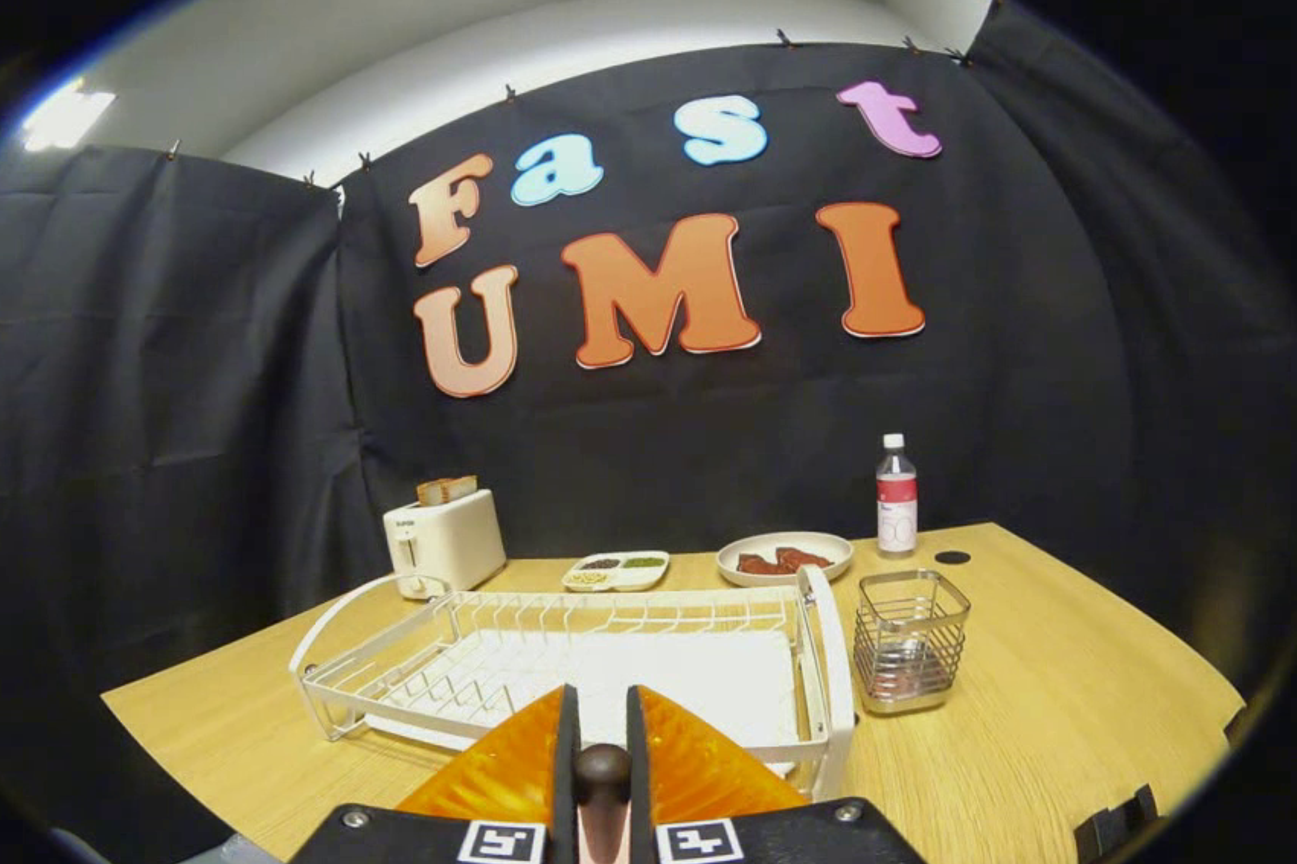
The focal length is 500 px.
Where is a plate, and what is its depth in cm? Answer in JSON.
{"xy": [634, 570], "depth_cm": 71.4}
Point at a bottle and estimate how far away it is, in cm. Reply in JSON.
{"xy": [898, 471], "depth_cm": 59.8}
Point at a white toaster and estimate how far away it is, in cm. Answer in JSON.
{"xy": [444, 537], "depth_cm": 68.0}
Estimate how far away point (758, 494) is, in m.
0.83
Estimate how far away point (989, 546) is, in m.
0.55
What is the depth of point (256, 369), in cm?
88.6
